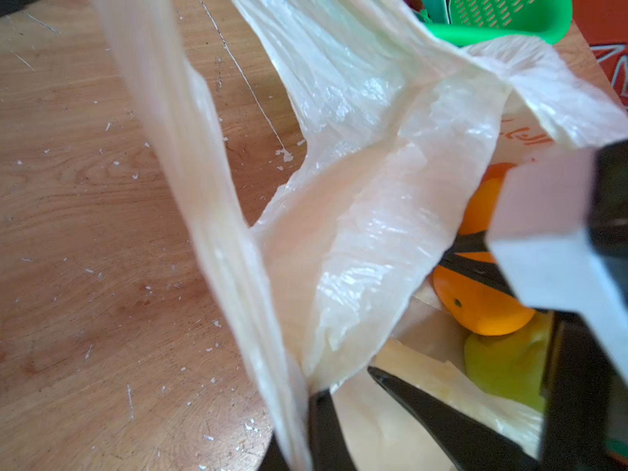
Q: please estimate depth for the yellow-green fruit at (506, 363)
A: Around 0.214m
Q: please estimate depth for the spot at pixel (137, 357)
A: Around 0.190m
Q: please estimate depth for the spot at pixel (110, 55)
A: Around 0.225m
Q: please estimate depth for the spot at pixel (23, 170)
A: Around 0.191m
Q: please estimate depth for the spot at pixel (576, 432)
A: Around 0.094m
